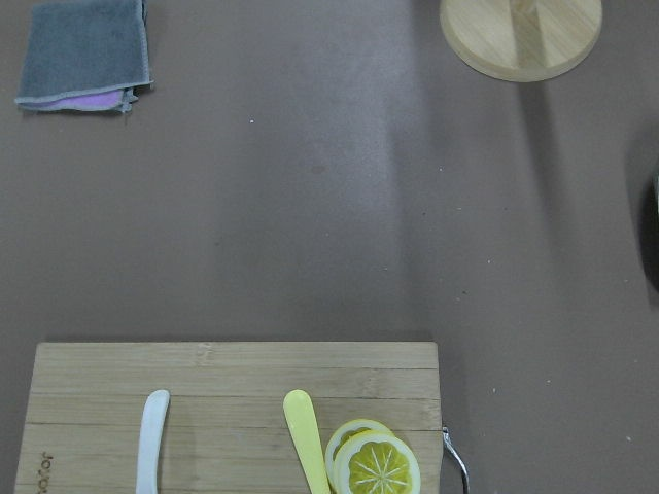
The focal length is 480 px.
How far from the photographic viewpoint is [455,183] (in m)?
0.418

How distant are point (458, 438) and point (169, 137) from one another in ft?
1.203

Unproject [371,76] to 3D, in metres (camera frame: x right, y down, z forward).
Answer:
(0.038, -0.161, 0.453)

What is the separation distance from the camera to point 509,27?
44.1cm

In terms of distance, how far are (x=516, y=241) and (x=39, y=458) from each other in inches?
16.55

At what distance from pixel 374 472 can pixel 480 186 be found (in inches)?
9.73

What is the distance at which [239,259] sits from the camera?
0.416 meters

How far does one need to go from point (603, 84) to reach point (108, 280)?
1.571 ft

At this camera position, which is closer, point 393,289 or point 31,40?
point 393,289

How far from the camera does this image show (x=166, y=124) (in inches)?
18.03

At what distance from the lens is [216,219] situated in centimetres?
42.8

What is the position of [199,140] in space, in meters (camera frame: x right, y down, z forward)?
(-0.124, -0.099, 0.450)

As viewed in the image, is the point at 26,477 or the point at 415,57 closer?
the point at 26,477

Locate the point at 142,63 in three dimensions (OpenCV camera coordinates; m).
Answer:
(-0.186, -0.180, 0.470)

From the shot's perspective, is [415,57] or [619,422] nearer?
[619,422]

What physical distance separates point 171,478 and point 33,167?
1.040 ft

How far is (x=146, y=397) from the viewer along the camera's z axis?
1.232 ft

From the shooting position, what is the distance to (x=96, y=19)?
483 mm

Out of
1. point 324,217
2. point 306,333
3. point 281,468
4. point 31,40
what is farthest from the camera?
point 31,40

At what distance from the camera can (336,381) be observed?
1.201ft

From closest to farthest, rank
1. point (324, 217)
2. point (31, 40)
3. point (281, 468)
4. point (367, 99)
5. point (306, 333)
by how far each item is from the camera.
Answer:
point (281, 468)
point (306, 333)
point (324, 217)
point (367, 99)
point (31, 40)

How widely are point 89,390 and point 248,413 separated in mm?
132

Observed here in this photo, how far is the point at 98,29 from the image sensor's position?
1.574ft
